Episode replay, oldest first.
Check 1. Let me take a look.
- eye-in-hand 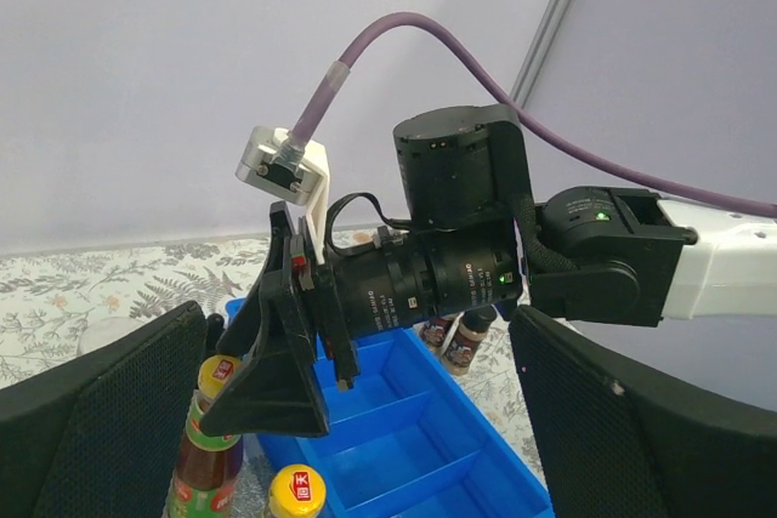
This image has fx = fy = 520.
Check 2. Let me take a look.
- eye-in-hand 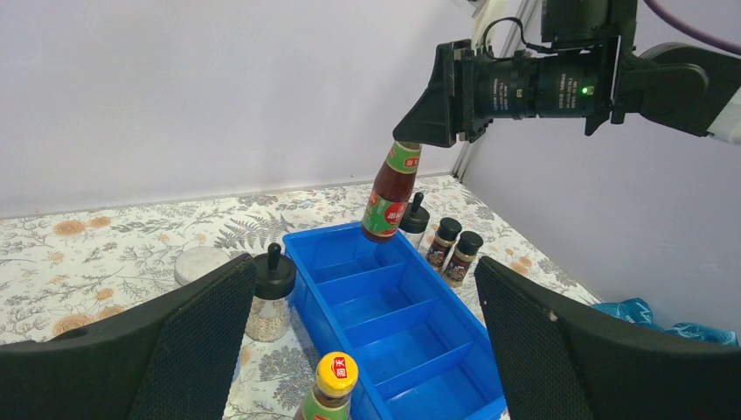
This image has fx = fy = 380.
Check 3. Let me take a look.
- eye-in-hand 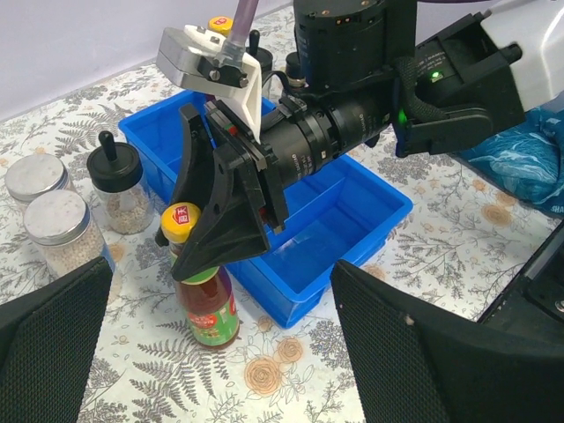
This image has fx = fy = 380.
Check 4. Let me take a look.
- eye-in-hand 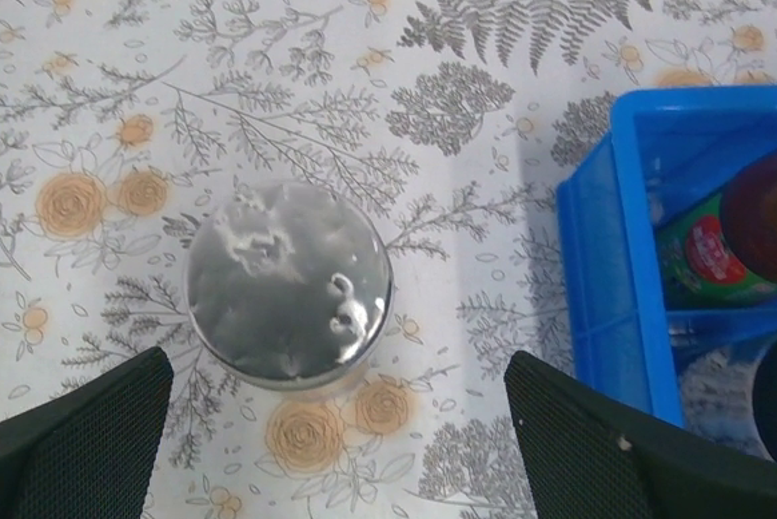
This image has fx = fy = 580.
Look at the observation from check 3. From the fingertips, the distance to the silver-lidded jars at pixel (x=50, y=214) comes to 24.8 centimetres.
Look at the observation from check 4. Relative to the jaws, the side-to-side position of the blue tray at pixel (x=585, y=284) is 11.8 centimetres to the right.
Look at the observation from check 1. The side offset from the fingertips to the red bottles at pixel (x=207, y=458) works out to 11.6 centimetres to the left.
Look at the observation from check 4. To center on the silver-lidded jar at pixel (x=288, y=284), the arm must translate left.
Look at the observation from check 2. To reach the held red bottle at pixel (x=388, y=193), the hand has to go right.
